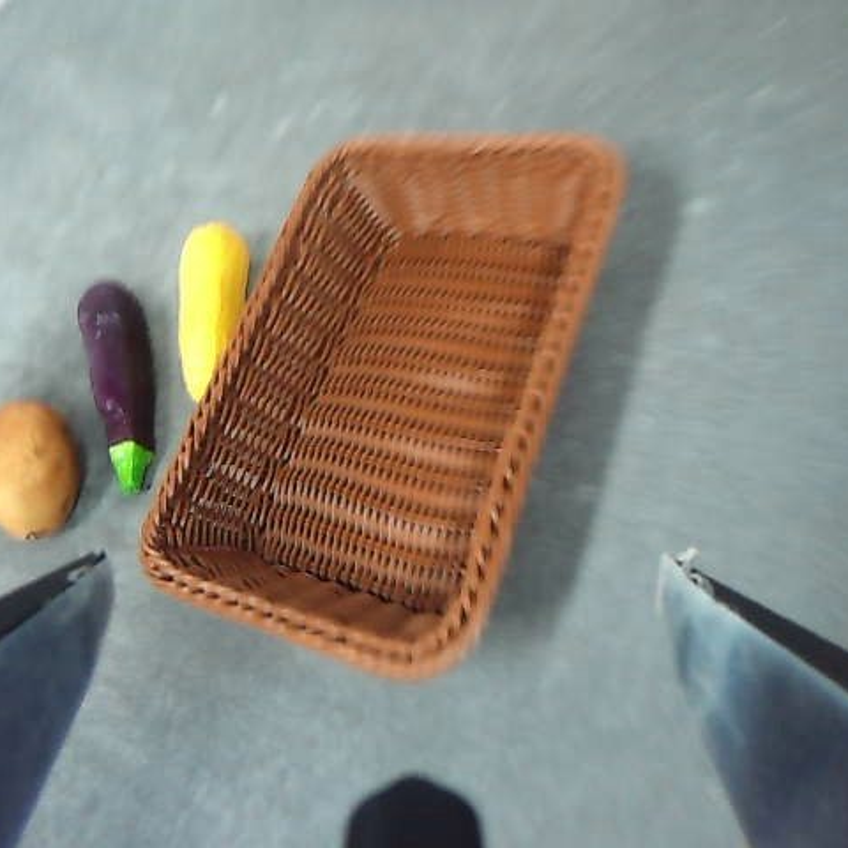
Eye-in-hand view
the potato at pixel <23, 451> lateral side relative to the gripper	Left.
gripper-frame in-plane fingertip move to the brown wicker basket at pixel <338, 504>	Left 1.4 inches / down 5.2 inches.
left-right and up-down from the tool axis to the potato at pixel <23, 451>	Left 9.1 inches / down 4.7 inches.
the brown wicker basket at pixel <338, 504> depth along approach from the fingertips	11.1 inches.
